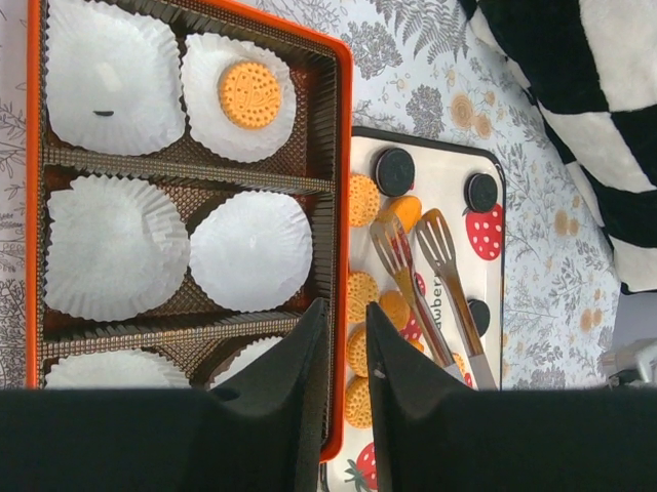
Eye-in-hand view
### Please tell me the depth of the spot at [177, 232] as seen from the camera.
About 30.2cm.

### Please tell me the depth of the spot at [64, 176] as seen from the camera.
About 25.9cm.

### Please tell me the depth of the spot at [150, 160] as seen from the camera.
About 27.6cm.

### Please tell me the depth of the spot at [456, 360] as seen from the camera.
About 47.8cm.

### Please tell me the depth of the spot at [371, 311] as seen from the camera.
About 13.4cm.

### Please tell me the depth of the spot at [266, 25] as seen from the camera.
About 30.7cm.

